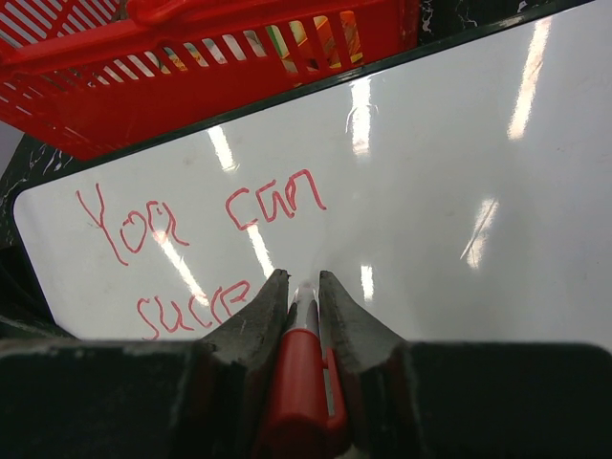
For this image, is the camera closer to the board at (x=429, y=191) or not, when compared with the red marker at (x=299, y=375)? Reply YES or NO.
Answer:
NO.
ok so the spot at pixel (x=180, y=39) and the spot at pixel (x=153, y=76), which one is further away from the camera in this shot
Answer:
The spot at pixel (x=153, y=76).
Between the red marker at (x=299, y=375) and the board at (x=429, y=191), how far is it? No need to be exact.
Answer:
147 millimeters.
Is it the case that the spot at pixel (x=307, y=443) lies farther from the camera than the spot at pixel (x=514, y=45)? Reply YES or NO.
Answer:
NO.
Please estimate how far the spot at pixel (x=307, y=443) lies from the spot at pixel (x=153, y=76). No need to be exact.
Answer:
287 millimeters.
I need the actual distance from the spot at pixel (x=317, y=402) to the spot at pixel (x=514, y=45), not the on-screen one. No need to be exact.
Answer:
186 millimeters.
